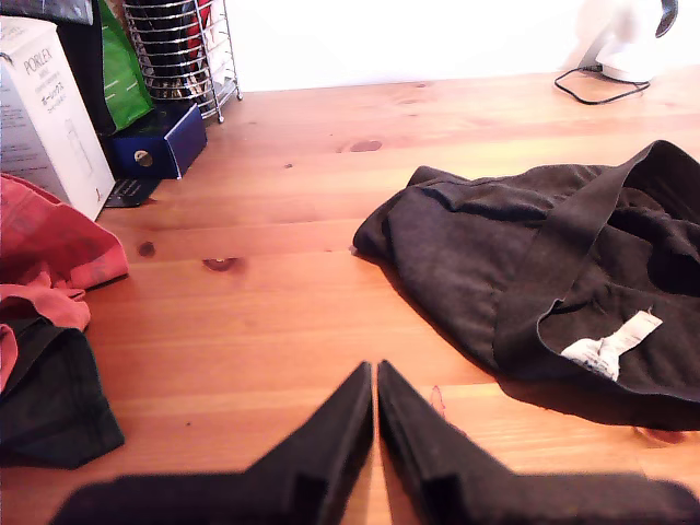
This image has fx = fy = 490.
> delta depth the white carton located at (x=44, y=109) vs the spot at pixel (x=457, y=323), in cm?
7.6 cm
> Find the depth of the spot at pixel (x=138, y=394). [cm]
29.2 cm
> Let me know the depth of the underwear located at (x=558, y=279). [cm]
33.6 cm
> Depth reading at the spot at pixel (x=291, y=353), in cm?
31.1 cm
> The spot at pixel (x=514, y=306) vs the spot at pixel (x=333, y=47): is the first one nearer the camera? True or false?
true
